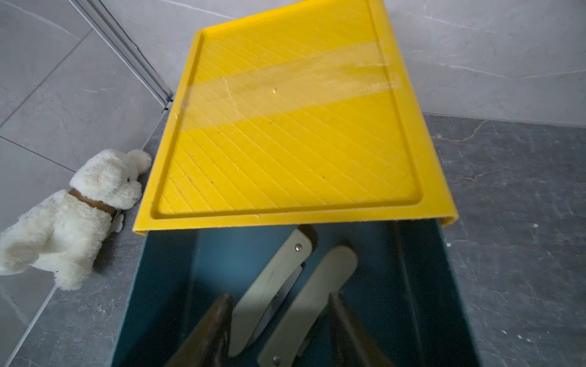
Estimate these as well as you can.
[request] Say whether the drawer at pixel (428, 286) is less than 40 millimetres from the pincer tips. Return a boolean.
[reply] False
